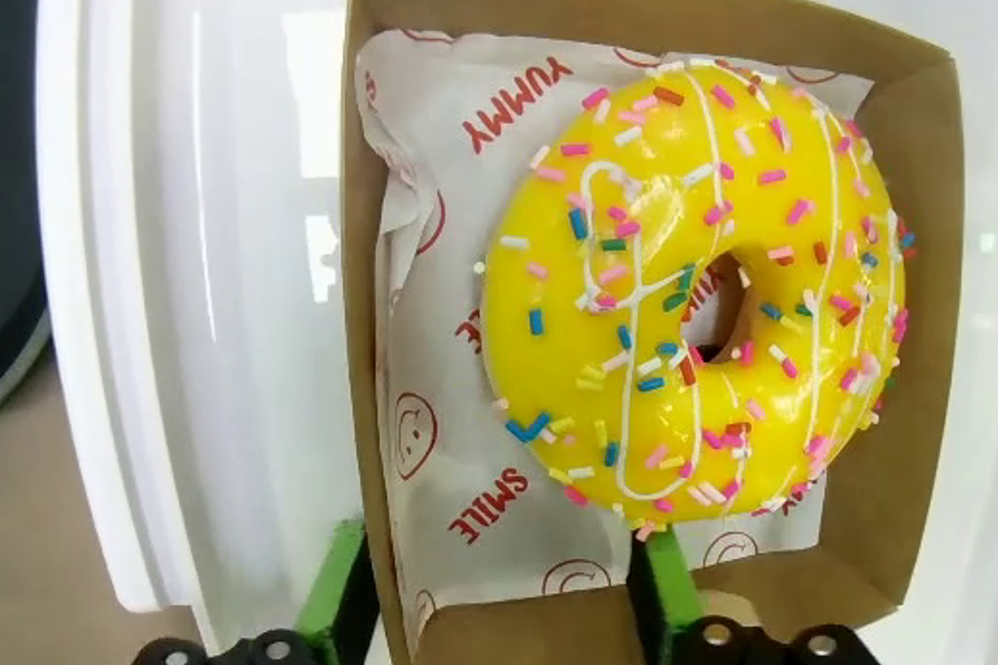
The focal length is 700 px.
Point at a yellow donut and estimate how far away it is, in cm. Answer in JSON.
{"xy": [688, 166], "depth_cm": 11.3}
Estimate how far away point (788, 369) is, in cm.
12.6
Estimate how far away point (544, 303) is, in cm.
12.0
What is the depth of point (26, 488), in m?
0.145
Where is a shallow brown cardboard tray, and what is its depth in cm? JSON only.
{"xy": [530, 658], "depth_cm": 13.8}
